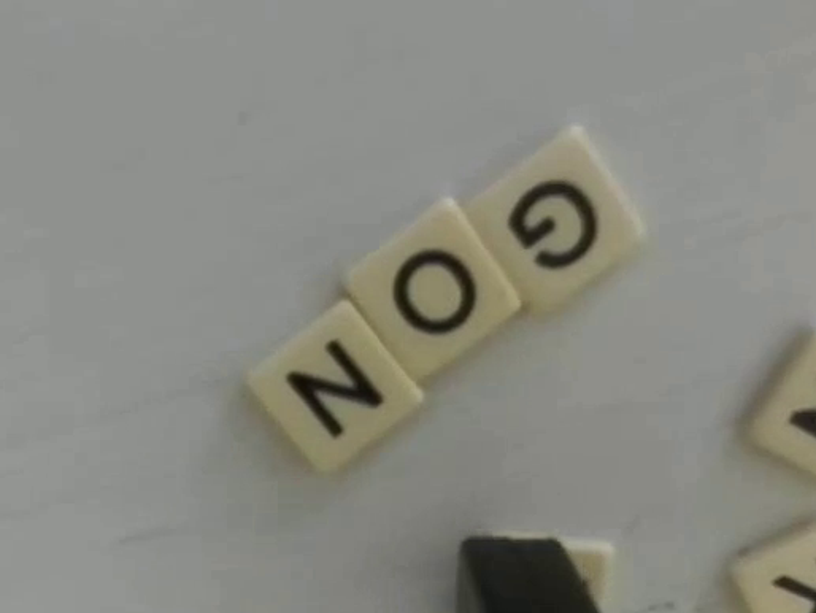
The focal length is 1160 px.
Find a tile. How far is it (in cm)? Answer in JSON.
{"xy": [553, 216], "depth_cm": 15.9}
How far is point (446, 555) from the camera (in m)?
0.176
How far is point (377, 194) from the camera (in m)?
0.159
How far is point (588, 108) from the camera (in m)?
0.156
